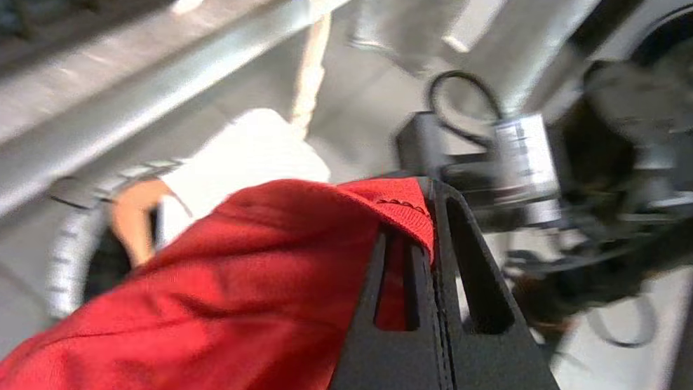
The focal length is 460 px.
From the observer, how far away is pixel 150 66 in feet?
3.11

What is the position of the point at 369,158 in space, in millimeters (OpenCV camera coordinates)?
(71, -107, 1337)

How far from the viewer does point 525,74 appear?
0.77m

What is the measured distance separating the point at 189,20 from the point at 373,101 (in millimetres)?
606

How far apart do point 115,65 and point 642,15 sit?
127.9 centimetres

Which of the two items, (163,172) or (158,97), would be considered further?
(158,97)

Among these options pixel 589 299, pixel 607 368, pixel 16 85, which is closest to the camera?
pixel 589 299

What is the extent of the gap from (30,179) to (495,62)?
2.984ft

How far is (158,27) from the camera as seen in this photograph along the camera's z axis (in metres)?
0.99

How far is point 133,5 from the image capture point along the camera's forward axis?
940mm

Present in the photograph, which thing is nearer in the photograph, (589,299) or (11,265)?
(589,299)

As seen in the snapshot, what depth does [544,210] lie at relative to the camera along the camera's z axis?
0.28 m

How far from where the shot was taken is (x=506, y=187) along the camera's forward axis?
0.27 meters

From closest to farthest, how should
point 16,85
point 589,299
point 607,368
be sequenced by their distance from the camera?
point 589,299 < point 16,85 < point 607,368

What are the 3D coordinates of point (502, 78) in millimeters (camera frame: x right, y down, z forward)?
(278, -206, 798)

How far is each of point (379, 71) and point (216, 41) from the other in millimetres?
599

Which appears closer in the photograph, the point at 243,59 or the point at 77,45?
the point at 77,45

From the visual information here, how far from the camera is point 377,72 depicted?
1511 millimetres

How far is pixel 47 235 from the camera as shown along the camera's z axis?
39.59 inches

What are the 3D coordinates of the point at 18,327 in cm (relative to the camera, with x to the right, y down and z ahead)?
(-63.3, 25.9, 91.5)

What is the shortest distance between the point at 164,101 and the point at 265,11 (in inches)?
12.83

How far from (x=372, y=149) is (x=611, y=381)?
3.224ft

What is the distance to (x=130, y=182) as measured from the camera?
73.6 centimetres
